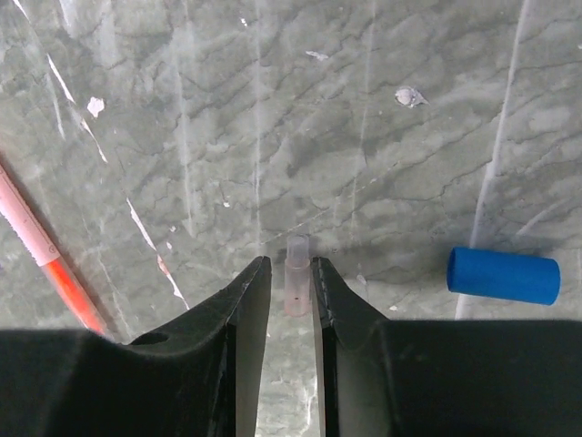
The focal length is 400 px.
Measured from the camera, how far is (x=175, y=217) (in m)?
0.161

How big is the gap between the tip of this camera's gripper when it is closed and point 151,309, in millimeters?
83

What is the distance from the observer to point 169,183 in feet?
0.508

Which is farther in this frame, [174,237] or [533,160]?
[174,237]

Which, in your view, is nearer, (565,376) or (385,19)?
(565,376)

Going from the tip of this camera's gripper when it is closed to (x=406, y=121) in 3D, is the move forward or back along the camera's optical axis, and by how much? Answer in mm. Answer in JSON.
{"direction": "back", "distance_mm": 30}

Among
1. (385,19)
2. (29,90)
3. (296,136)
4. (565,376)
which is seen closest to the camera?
(565,376)

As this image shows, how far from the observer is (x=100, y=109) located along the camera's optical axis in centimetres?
14.9

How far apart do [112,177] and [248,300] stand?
3.66 inches

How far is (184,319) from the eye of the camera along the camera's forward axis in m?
0.089

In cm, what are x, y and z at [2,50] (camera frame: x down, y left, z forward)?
(-6.2, 10.7, 14.9)

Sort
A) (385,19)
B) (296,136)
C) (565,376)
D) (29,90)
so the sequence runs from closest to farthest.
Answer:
(565,376) → (385,19) → (296,136) → (29,90)

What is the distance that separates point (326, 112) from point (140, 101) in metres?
0.068

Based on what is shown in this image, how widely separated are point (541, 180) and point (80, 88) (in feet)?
0.526

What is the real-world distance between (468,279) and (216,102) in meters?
0.101

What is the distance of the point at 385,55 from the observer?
0.113m

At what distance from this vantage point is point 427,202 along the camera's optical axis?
12.9 cm

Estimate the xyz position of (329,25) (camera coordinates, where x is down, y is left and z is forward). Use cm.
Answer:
(-5.6, -1.1, 11.4)

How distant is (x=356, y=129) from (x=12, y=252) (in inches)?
7.18

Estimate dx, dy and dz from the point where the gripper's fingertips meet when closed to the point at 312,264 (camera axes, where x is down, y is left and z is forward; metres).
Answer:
(-0.002, -0.007, -0.010)

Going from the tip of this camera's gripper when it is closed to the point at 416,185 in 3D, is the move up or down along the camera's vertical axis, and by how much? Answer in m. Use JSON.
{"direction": "up", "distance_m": 0.029}

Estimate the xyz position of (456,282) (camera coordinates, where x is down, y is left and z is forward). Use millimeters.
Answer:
(21, -53, 124)

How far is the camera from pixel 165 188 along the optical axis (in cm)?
15.6

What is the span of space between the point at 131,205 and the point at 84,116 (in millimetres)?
38

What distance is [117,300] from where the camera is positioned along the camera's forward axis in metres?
0.195

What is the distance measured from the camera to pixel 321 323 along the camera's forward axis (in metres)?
0.085
